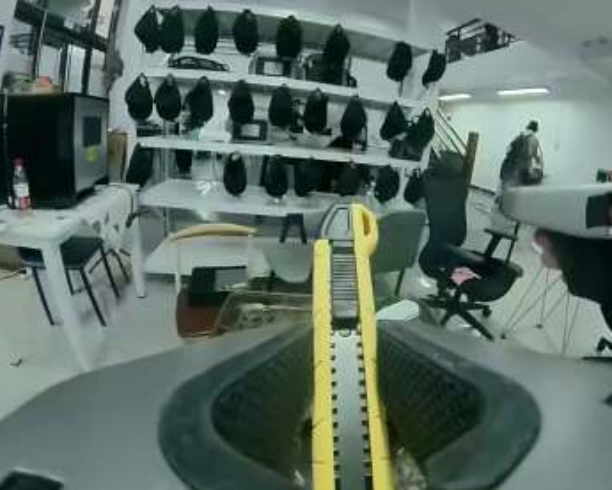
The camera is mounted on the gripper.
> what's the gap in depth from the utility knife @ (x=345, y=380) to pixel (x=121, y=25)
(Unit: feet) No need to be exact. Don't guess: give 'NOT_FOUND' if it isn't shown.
14 ft
